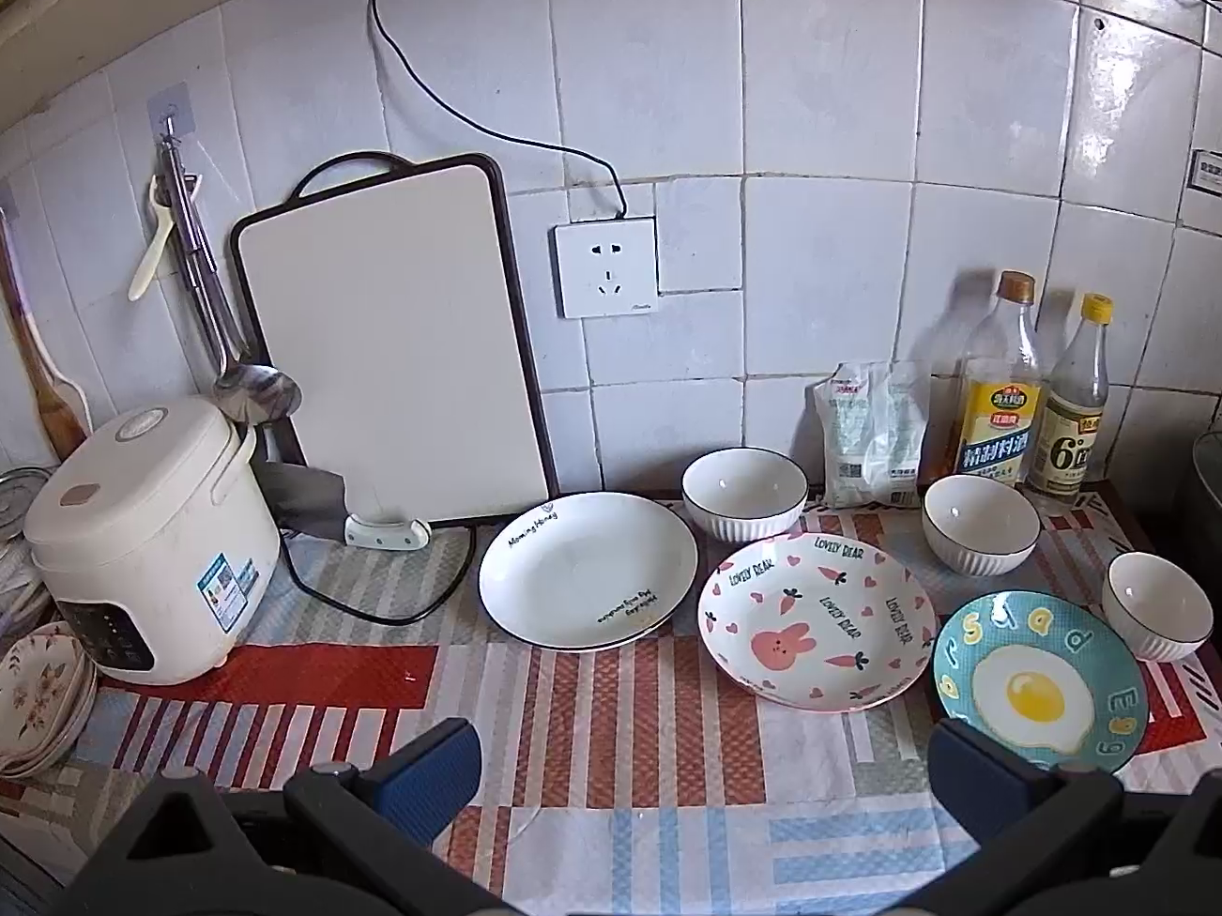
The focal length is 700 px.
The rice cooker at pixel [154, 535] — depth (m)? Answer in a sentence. The distance from the camera to the rice cooker at pixel [154, 535] is 0.462 meters.
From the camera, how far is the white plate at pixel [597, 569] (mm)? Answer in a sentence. The camera sees the white plate at pixel [597, 569] at a depth of 661 millimeters.
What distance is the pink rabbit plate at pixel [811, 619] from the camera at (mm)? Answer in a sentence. The pink rabbit plate at pixel [811, 619] has a depth from the camera of 604 millimeters.
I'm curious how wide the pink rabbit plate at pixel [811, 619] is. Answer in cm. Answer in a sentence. The width of the pink rabbit plate at pixel [811, 619] is 19.9 centimeters.
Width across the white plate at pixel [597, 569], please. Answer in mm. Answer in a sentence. The real-world width of the white plate at pixel [597, 569] is close to 202 millimeters.
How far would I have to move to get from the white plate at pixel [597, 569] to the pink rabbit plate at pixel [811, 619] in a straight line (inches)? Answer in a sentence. A string stretched from the white plate at pixel [597, 569] to the pink rabbit plate at pixel [811, 619] would measure 8.1 inches.
